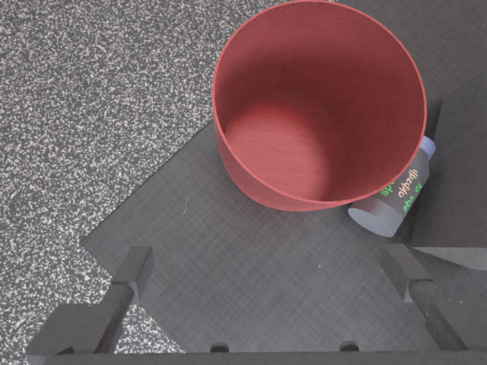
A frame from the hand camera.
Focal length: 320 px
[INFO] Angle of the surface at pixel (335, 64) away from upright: 4°
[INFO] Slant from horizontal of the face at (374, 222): 90°
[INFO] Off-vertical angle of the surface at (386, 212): 90°
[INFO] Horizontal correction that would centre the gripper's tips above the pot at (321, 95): 110 mm
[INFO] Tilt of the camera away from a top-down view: 12°
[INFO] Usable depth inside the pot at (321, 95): 110 mm
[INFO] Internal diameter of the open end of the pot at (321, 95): 140 mm
